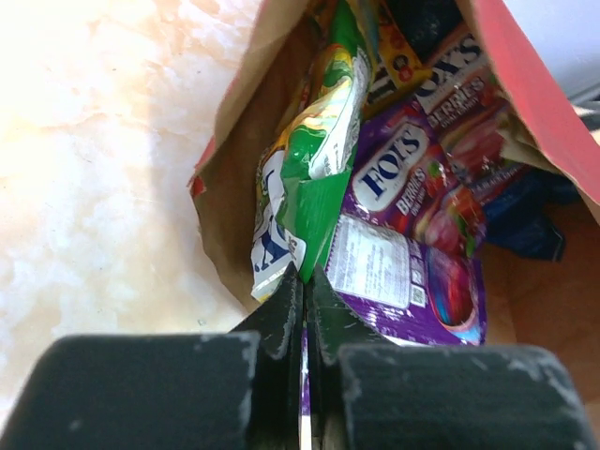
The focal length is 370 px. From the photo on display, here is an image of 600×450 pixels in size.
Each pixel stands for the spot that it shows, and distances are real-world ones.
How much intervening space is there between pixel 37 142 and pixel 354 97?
148 millimetres

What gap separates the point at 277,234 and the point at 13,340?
0.115 m

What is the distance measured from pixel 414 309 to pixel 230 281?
116 mm

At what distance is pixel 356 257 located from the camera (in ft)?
0.734

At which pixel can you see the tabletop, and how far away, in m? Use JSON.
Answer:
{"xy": [94, 141], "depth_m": 0.185}

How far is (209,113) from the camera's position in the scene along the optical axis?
0.232 m

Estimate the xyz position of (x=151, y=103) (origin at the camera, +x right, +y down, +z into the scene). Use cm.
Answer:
(-8.9, -7.0, 21.0)

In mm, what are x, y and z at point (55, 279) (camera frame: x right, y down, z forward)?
(-110, 24, 160)

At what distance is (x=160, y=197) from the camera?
0.649 feet

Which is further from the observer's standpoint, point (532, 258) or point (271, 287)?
point (532, 258)

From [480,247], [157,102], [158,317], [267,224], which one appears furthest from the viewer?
[480,247]

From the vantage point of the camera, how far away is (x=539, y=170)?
1.102 ft

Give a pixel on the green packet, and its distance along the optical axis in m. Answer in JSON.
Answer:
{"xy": [323, 158], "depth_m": 0.118}

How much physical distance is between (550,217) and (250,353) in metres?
0.387

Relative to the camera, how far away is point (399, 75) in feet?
0.927

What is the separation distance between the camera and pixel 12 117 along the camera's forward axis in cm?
16.7

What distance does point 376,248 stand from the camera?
0.758 feet

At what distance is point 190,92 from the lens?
22.8cm

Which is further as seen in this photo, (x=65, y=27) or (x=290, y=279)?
(x=65, y=27)

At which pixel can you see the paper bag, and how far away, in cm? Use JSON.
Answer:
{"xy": [230, 197], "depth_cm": 17.8}
